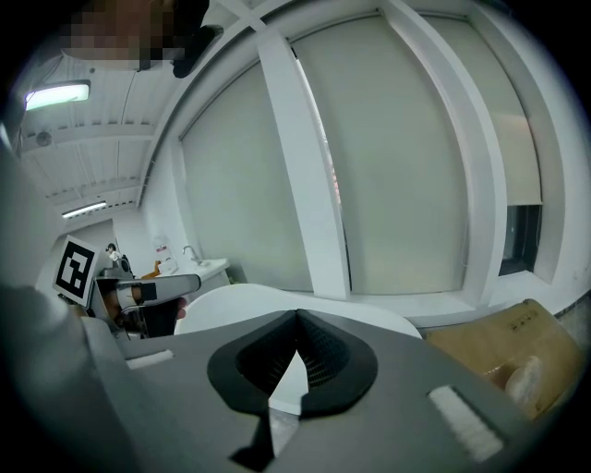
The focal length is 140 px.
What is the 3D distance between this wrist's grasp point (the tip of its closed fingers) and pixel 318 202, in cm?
66.7

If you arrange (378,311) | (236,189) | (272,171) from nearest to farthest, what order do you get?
(378,311) < (272,171) < (236,189)

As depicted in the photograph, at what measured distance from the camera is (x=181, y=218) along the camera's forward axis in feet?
4.96

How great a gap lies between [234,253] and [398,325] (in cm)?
145.8

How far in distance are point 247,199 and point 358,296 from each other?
1163mm

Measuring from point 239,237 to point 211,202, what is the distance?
55.0cm

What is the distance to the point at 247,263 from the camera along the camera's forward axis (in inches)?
52.33

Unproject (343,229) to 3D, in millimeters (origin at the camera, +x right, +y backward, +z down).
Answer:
(291, -819, -60)

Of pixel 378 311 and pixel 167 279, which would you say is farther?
pixel 378 311

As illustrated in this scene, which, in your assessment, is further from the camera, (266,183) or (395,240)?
(266,183)

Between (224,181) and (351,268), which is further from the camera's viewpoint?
(224,181)

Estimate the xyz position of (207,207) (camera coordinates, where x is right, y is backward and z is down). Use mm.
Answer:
(-998, -1416, -366)

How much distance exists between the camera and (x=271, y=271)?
120.9cm

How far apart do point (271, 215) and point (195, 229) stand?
1309mm

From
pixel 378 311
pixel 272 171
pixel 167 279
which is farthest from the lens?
pixel 272 171

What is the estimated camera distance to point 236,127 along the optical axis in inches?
38.78

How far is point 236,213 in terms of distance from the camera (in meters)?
1.22

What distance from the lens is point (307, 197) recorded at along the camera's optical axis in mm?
727

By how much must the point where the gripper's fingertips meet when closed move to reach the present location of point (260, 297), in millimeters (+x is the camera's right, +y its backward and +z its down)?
(-256, -908, 390)

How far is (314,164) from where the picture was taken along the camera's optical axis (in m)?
0.67

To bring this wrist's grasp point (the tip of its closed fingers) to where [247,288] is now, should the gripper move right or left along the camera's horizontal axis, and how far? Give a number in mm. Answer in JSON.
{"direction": "left", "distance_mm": 370}

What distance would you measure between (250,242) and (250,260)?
18.2 cm

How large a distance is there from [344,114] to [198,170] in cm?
161.4

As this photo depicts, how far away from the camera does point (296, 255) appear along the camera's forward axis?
1046 millimetres

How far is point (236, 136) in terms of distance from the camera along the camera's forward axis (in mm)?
1005

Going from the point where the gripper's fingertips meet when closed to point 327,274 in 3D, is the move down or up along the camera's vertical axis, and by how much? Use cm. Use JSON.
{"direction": "down", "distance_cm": 15.6}

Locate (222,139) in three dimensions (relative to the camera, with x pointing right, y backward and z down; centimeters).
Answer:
(-70.3, -108.8, -96.1)
